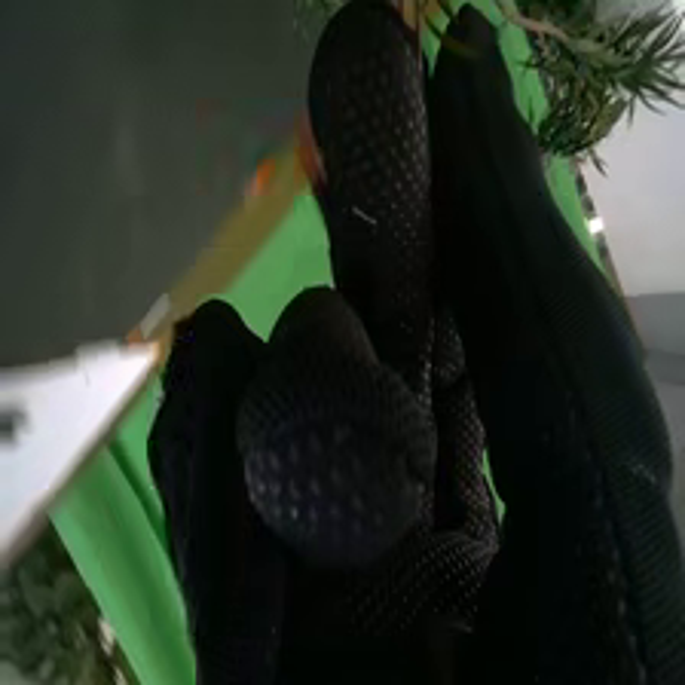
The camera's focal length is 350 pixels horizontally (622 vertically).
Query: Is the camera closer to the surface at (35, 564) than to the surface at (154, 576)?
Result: Nope
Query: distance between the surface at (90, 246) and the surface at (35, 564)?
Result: 9.9 ft
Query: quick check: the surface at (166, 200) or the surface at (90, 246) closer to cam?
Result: The surface at (90, 246)
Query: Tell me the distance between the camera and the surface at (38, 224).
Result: 0.4 ft
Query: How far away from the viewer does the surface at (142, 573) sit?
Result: 4.1 ft
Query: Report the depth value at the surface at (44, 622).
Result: 7.5 ft
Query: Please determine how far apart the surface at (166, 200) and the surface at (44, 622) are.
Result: 10.0 ft
